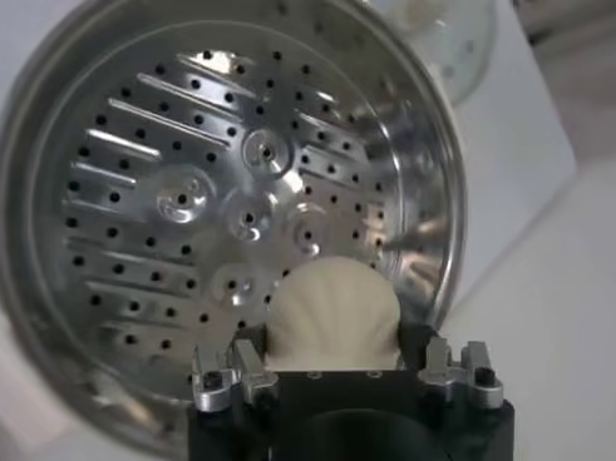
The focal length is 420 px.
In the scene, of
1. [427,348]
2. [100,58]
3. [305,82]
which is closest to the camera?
[427,348]

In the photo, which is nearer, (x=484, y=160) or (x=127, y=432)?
(x=127, y=432)

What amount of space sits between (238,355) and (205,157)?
170 mm

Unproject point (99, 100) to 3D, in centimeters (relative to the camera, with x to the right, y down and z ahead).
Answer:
(-13.3, -8.3, 26.8)

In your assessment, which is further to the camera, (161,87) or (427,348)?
(161,87)

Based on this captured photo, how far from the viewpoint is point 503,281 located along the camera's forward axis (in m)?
0.551

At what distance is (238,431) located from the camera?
0.135m

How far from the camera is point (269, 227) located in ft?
1.057

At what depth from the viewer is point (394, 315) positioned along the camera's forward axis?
0.229 meters

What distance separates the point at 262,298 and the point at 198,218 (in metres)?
0.078

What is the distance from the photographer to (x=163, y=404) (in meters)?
0.283

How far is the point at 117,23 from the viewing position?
235 mm

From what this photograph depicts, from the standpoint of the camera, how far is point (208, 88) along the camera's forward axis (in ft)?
0.983

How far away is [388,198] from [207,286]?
168 millimetres

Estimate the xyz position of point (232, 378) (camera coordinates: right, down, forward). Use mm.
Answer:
(-28, 56, 157)

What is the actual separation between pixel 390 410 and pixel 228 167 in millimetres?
218

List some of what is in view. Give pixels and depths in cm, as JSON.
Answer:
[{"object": "perforated tray", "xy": [200, 226], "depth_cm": 30.1}]

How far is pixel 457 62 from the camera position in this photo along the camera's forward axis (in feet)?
1.887
